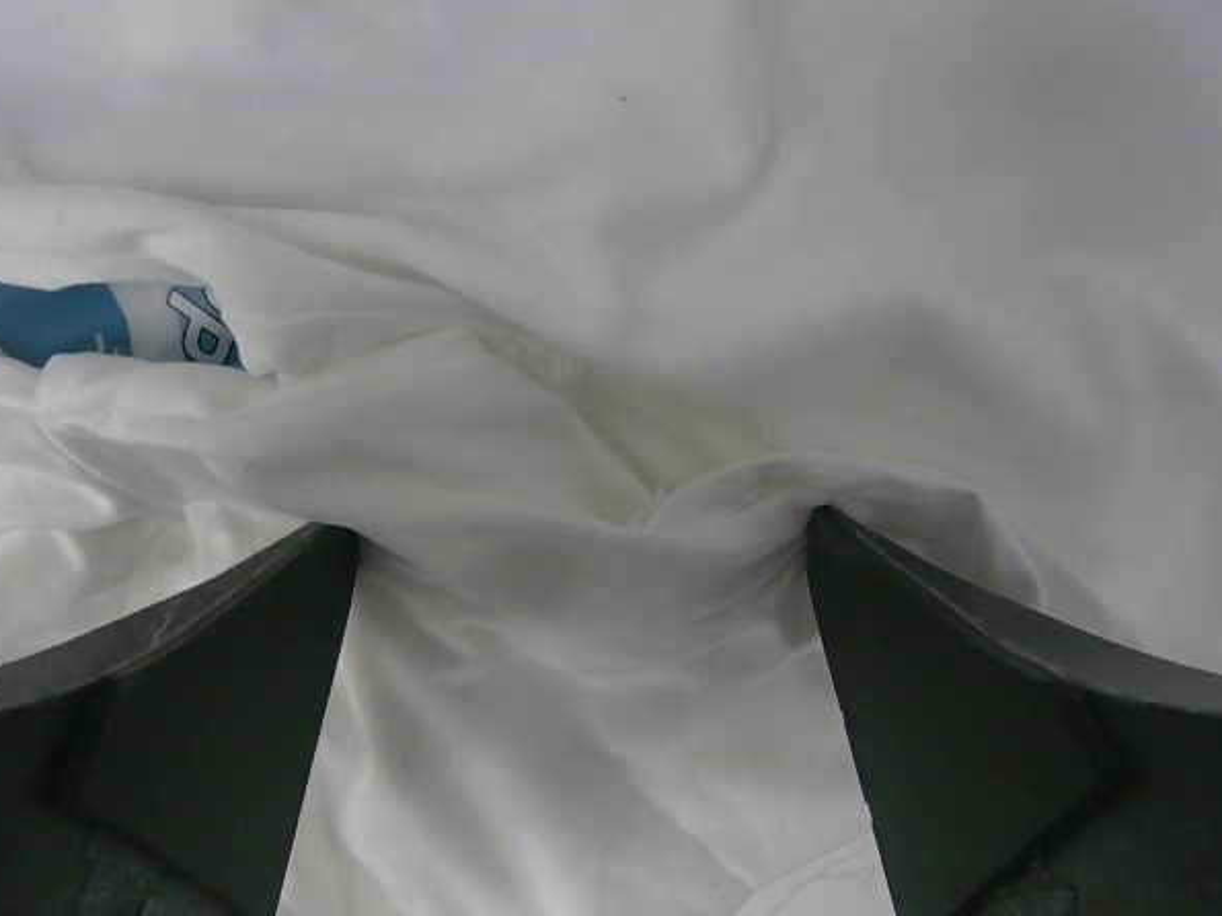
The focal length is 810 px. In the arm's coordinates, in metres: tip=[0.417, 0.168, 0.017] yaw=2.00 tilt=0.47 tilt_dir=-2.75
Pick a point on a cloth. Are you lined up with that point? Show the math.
Cloth: pixel (615, 249)
Going straight down, the gripper lands at: (579, 536)
Gap right in the image ≈ 0.006 m
Gap up in the image ≈ 0.051 m
Image right, in the arm's axes = (cos(yaw), sin(yaw)) = (cos(2.00), sin(2.00)) = (-0.416, 0.909)
Image up, in the arm's axes = (-sin(yaw), cos(yaw)) = (-0.909, -0.416)
Move = gap right · image right + gap up · image up = 0.006 · (-0.416, 0.909) + 0.051 · (-0.909, -0.416) = (-0.049, -0.016) m
Target = tip + move = (0.417, 0.168) + (-0.049, -0.016) = (0.368, 0.152) m
Distance to move = √((-0.049)² + (-0.016)²) = 0.052 m
Lined up (within 0.02 m)? 0.052 ≥ 0.02, so no
